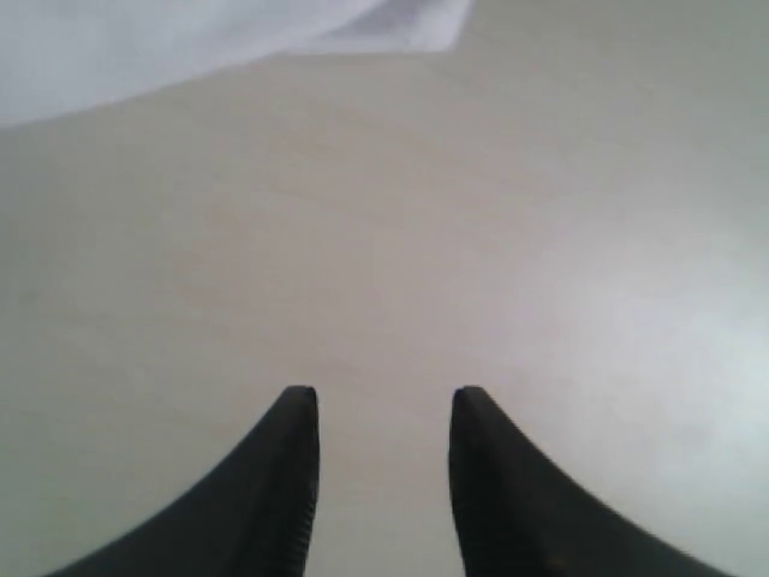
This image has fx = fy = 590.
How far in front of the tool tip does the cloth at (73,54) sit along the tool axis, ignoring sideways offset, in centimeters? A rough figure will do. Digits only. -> 8
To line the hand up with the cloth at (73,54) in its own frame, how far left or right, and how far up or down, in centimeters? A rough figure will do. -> 9 to the left and 7 up
